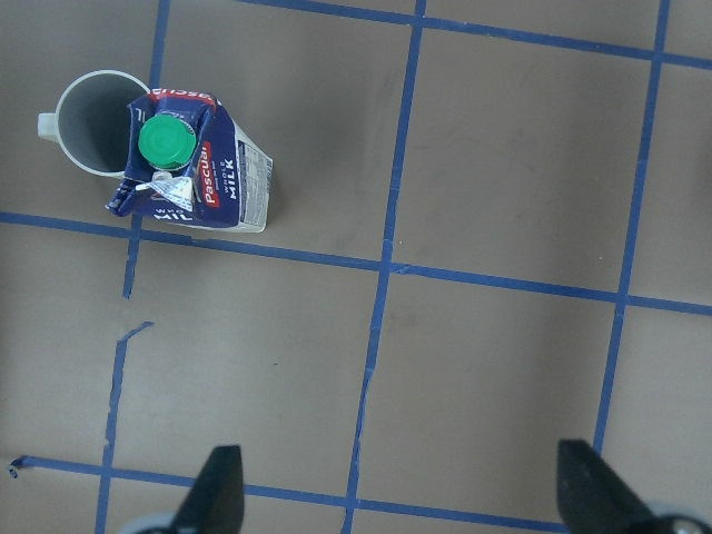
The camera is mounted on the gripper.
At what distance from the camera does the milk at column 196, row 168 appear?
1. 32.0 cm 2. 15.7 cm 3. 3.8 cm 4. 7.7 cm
1
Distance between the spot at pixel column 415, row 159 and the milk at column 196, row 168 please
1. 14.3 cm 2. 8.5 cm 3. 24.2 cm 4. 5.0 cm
3
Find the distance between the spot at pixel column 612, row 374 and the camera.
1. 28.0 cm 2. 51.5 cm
2
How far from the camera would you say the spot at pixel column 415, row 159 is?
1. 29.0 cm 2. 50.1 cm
2
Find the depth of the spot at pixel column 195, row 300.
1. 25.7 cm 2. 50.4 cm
2
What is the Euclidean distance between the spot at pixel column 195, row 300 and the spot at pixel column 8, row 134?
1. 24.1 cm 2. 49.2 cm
1
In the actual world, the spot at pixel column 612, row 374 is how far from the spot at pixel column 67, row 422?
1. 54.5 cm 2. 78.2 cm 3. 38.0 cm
1
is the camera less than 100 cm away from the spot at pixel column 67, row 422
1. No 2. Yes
2
